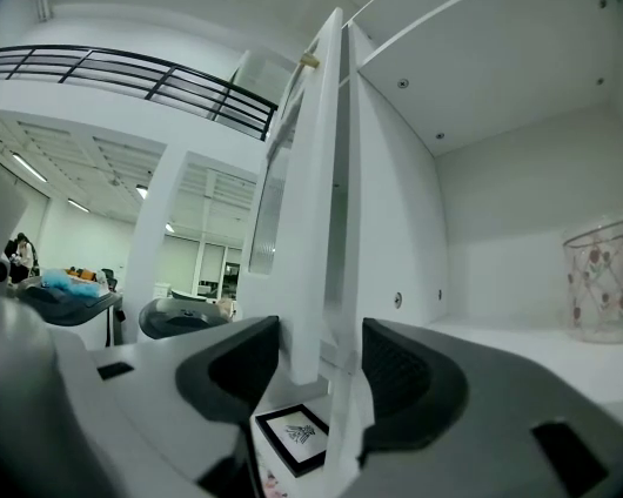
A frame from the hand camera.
From the lens, the spot at pixel <215, 273> is about 5542 millimeters away.
Of the spot at pixel <207, 160> and the spot at pixel <415, 295>, nearest the camera position is the spot at pixel <415, 295>.
As for the spot at pixel <377, 80> and the spot at pixel <480, 266>, the farther away is the spot at pixel <480, 266>.
Measured from the camera, the spot at pixel <332, 362> is 120 millimeters away.
The spot at pixel <207, 160> and the spot at pixel <415, 295> sit about 2058 millimeters from each other.
